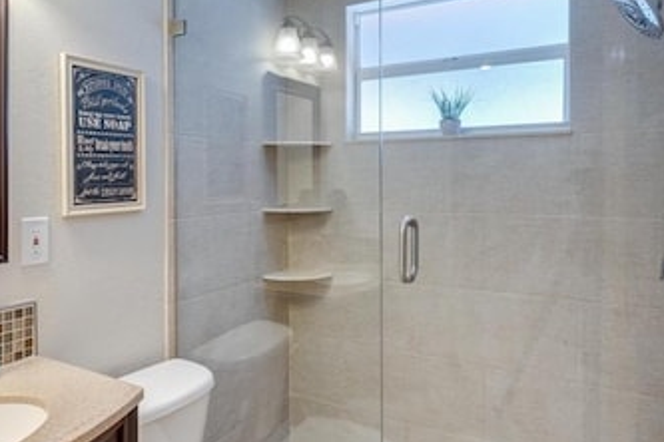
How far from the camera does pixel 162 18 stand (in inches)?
67.9

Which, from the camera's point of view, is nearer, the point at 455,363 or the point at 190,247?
the point at 190,247

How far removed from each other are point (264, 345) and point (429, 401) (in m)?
0.74

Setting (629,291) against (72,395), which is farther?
(629,291)

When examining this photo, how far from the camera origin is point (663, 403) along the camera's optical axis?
202 centimetres

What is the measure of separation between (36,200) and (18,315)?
32 cm

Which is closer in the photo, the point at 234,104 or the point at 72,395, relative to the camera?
the point at 72,395

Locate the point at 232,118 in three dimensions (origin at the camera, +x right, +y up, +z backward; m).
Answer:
(-0.44, 0.44, -2.07)

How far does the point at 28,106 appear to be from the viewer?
1.27m

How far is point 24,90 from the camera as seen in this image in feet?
4.11

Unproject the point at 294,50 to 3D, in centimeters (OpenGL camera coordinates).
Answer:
(-19, 80, -228)

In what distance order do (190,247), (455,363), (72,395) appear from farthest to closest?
(455,363)
(190,247)
(72,395)

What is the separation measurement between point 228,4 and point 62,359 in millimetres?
1504

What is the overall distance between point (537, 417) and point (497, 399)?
5.7 inches

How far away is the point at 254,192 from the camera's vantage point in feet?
7.29

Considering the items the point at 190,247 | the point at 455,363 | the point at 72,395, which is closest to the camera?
the point at 72,395

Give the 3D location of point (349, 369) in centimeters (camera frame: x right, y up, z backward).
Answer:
(5, -65, -236)

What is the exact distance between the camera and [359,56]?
7.35 feet

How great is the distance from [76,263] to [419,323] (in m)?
1.45

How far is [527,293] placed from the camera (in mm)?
2173

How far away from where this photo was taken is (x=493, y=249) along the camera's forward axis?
219 cm

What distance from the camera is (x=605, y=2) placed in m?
1.94

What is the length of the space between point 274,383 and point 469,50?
169 cm
